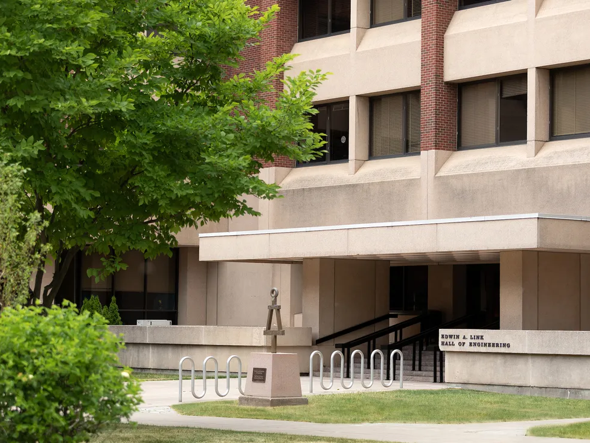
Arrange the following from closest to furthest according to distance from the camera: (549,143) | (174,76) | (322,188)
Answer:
(174,76), (549,143), (322,188)

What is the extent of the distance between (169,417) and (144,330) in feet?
43.6

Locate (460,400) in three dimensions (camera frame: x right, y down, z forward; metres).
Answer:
(3.21, 3.48, 20.70)

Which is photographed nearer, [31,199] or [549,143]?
[31,199]

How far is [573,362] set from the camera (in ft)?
72.8

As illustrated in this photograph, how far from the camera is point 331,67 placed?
3394 cm

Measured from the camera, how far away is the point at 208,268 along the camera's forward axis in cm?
4093

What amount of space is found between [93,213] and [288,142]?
3.61 metres

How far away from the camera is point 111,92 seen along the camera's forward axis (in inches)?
592

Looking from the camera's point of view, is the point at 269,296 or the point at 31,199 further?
the point at 269,296

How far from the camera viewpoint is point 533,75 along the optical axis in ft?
93.5

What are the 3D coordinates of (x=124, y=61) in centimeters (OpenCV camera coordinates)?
(-232, -218, 1451)

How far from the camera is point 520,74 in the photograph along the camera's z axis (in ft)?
96.5

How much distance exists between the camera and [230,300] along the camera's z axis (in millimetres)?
39713

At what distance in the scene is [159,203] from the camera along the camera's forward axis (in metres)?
15.2

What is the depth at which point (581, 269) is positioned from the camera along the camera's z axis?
2631 cm

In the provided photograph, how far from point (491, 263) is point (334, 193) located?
536 cm

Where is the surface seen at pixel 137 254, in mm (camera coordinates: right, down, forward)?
(-5903, 1221, 39954)

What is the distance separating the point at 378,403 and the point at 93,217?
7.39 m

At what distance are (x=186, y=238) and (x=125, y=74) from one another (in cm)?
2287

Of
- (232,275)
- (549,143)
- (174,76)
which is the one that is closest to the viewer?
(174,76)

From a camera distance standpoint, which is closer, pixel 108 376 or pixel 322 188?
pixel 108 376

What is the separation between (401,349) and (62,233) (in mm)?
16233
